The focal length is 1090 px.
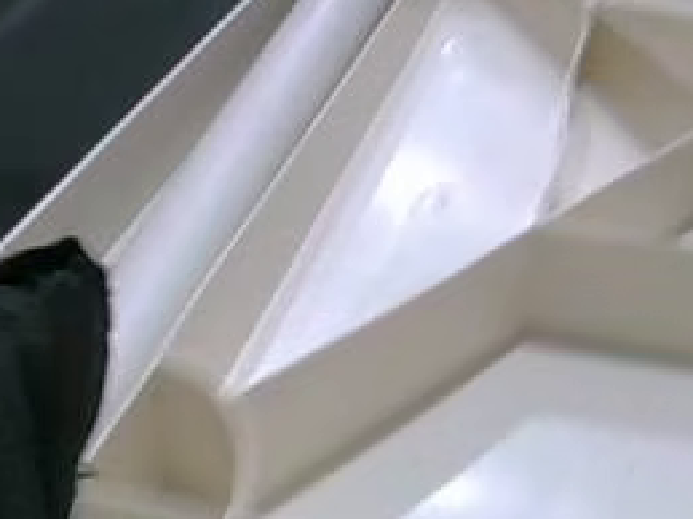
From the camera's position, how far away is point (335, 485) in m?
0.22

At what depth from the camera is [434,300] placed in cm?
23.5

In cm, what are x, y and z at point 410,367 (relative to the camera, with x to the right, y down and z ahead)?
(1.4, 2.3, 23.5)

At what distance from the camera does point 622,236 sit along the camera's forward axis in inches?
9.62

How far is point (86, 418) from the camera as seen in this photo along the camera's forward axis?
99 millimetres

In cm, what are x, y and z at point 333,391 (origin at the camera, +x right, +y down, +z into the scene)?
(-0.3, 2.7, 22.3)

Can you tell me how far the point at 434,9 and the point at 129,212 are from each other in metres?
0.19

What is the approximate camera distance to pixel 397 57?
0.38 m

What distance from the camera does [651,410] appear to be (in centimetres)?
23.7

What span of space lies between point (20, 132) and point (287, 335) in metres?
0.16

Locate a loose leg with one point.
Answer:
(274,100)

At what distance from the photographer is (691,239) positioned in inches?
11.63

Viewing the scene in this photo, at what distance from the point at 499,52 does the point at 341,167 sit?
111 millimetres

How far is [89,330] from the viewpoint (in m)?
0.10

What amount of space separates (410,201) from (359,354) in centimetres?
9.0
